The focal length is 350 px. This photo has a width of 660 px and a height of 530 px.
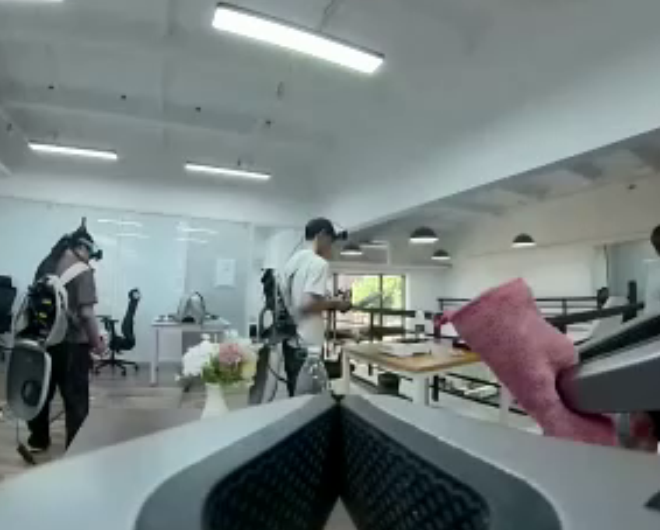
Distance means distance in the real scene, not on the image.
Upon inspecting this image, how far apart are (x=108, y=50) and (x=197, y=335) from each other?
11.481 ft

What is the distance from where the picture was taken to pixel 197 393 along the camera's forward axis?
12.650 ft

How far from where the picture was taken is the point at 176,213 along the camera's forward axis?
17.155 feet

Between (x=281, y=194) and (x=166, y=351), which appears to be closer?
(x=166, y=351)

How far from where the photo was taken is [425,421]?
9.6 centimetres

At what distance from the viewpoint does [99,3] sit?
2.281 m

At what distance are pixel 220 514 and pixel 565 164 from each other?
2.842 metres

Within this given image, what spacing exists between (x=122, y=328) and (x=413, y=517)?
5.290 metres

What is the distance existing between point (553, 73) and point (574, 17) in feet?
1.512

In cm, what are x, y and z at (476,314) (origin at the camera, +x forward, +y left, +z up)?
(19.2, -8.3, -2.9)

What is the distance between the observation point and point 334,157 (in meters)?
5.274

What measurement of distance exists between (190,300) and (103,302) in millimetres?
1496

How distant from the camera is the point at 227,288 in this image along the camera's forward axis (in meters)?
5.381

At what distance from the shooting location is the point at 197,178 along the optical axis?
5431mm

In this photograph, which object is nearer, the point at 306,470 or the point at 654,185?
the point at 306,470

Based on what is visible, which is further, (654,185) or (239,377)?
(654,185)

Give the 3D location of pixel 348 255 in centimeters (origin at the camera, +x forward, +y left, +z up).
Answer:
(532.7, -28.1, 13.8)

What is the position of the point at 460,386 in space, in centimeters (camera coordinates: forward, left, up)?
(340.2, -131.1, -125.5)

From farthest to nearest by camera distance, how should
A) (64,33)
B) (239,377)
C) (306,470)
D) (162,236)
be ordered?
(162,236), (64,33), (239,377), (306,470)

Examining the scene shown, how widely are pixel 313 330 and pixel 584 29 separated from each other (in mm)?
2883

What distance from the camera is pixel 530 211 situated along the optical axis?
16.269ft

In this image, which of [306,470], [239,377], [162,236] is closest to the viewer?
[306,470]

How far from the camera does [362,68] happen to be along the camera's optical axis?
2205mm
